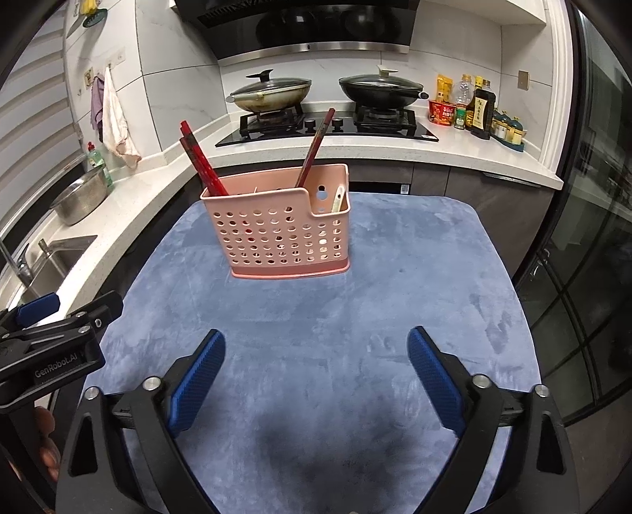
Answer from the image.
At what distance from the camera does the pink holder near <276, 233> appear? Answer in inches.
12.1 inches
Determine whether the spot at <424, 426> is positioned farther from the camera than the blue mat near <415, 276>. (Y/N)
N
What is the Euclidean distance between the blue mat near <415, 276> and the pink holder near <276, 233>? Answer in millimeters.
211 millimeters
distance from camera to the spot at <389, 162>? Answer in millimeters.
645 millimeters
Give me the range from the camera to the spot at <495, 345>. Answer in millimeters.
253 millimeters
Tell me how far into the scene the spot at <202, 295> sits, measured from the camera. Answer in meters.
0.353 meters
